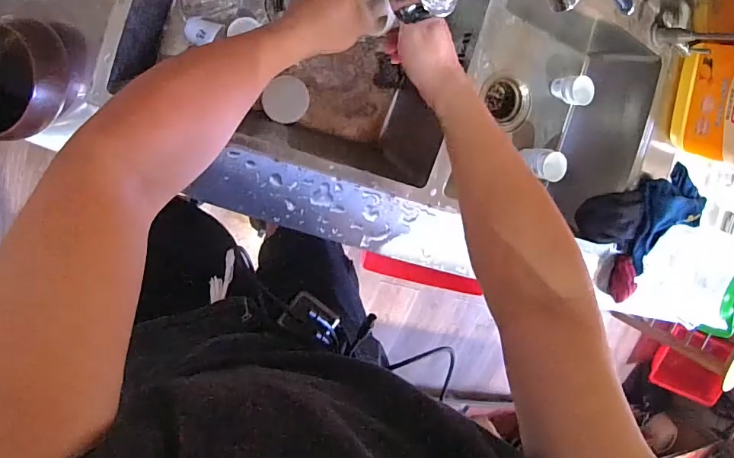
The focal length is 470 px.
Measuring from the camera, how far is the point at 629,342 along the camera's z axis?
2564 millimetres

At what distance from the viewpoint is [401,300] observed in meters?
1.714

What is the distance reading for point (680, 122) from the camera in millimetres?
681

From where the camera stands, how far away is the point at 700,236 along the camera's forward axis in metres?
0.822

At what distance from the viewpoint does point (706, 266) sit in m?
0.810

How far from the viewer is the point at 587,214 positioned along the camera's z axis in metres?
0.753

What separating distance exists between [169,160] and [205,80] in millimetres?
68

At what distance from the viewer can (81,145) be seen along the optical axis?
0.834 feet

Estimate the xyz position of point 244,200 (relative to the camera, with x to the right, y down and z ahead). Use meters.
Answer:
(-0.143, -0.032, 0.539)

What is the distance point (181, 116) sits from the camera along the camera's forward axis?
0.302m

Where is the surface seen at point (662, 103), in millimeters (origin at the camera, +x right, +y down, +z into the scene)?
(526, -197, 686)

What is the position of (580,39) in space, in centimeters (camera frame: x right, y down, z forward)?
(42.9, -35.4, 80.0)

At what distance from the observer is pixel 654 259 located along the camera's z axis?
2.574 ft
